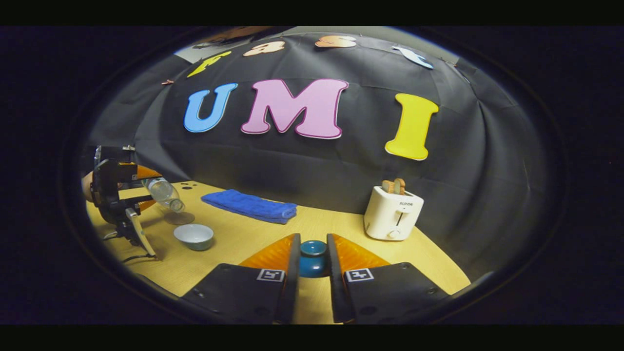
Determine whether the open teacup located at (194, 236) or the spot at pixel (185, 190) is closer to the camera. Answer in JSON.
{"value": "open teacup located at (194, 236)"}
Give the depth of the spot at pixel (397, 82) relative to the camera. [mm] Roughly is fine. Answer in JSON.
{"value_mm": 444}
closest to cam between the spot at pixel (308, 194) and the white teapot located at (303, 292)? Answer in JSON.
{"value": null}
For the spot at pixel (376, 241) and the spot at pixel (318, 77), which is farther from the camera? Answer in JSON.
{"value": "spot at pixel (318, 77)"}
